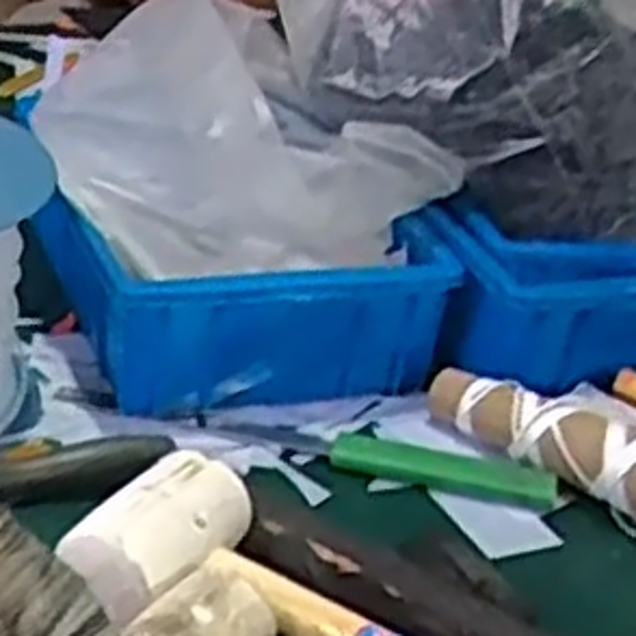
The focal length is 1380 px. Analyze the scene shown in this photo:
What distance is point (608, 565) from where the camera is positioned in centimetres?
69.9

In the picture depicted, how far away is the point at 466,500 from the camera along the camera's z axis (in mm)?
713

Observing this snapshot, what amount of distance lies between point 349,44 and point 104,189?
0.546 feet

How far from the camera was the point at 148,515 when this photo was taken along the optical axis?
0.588 metres

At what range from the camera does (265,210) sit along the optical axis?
29.30 inches

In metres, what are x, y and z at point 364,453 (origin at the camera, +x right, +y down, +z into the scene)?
(0.024, 0.070, 0.718)

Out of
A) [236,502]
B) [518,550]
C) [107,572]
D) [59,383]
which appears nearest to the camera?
[107,572]

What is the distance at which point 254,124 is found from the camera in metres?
0.707

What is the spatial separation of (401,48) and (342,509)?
276mm

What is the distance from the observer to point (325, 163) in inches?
28.54

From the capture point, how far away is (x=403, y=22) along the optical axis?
2.588 ft

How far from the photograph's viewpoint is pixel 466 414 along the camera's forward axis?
75.9 centimetres

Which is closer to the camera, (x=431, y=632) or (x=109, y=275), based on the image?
(x=431, y=632)

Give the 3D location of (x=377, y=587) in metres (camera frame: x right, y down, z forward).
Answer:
(0.026, 0.119, 0.610)

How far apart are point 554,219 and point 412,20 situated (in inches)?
5.40

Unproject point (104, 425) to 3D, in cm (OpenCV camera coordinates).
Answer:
(-11.3, 5.7, 72.6)

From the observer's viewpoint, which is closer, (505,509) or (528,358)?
(505,509)

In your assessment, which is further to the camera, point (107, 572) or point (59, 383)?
point (59, 383)

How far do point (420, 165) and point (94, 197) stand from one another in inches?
7.19

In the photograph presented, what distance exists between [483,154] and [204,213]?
6.49 inches

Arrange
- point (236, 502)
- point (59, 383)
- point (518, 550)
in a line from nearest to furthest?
point (236, 502), point (518, 550), point (59, 383)

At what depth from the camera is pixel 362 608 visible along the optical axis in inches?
23.78

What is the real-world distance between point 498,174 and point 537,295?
0.081 m
